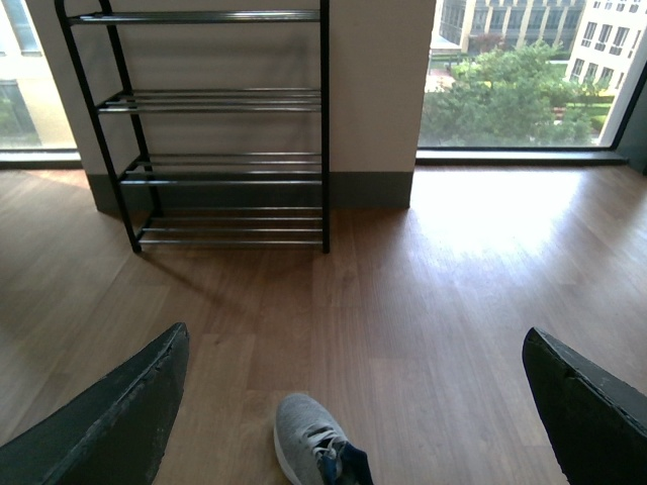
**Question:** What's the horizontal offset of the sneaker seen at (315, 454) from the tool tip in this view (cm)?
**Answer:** left 1.8 cm

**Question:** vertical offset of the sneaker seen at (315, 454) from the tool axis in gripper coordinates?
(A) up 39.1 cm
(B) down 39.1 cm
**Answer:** (B) down 39.1 cm

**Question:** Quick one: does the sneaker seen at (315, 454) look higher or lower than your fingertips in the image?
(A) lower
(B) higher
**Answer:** (A) lower

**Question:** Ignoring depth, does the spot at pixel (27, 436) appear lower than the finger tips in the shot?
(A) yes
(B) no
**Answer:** (A) yes

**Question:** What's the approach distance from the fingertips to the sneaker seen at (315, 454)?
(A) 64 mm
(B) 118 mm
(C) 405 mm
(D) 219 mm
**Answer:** (D) 219 mm

